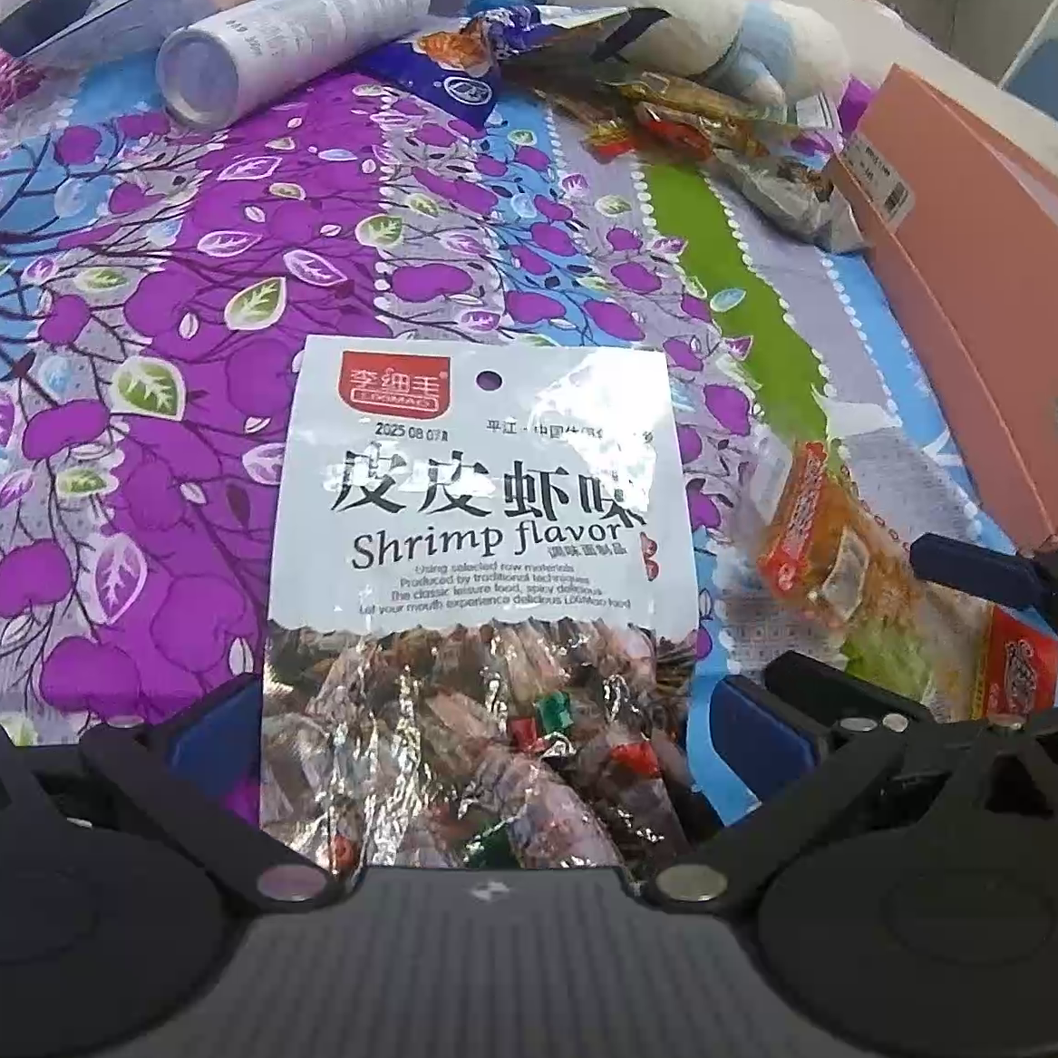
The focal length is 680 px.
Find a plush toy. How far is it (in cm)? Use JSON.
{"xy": [759, 50], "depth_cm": 36.1}
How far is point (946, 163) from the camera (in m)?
0.277
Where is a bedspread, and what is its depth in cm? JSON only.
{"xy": [43, 307], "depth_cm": 17.5}
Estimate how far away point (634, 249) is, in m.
0.291
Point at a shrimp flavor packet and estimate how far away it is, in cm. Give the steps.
Position in the image: (482, 597)
Opposite edges: (270, 602), (696, 617)
Apparent size = √((696 - 270)² + (617 - 602)²) = 426 px
Actual size ≈ 10.7 cm
Depth = focal length × actual size / apparent size = 680 × 10.7 / 426 = 17.1 cm
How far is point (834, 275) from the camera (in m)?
0.323
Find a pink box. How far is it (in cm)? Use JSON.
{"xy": [1031, 311], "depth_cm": 23.3}
